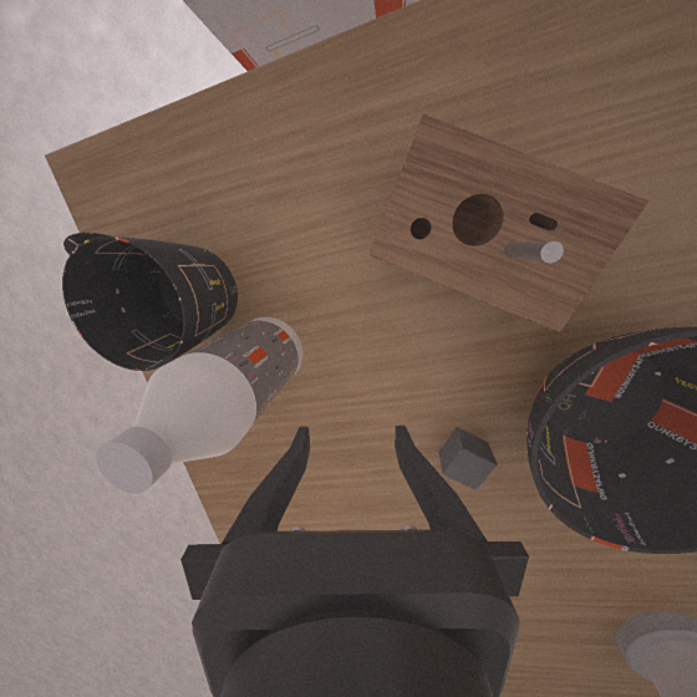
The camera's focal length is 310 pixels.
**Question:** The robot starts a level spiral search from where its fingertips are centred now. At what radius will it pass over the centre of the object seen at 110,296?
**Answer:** about 18.3 centimeters

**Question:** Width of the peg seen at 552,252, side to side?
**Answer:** about 0.9 centimeters

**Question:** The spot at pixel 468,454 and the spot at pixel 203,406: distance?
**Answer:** about 22.1 centimeters

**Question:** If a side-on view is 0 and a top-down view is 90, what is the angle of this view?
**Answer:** about 69°

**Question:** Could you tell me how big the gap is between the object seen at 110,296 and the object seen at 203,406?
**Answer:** about 0.7 centimeters

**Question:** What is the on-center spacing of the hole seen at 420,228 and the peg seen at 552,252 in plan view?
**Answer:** about 5.7 centimeters

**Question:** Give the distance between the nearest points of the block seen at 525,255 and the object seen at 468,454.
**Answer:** about 12.3 centimeters

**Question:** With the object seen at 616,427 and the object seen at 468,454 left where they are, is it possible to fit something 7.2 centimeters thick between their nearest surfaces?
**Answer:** no

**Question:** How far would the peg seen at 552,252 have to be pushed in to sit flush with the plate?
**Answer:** about 5.3 centimeters

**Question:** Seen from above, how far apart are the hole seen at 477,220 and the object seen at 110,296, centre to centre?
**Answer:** about 24.6 centimeters

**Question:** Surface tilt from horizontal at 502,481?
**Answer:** about 0°

